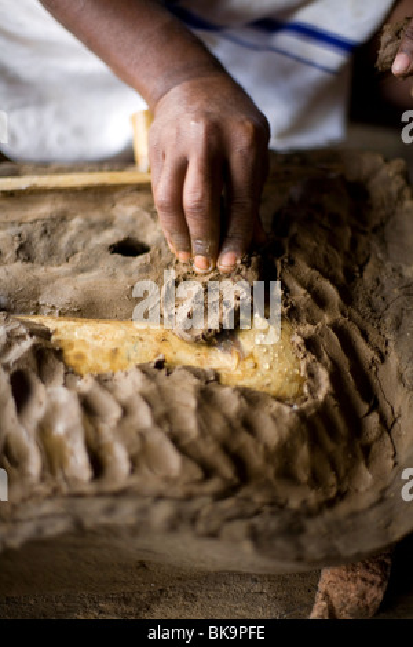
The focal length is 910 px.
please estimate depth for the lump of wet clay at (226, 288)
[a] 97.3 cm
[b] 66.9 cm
b
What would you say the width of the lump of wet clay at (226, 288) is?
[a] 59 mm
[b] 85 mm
b
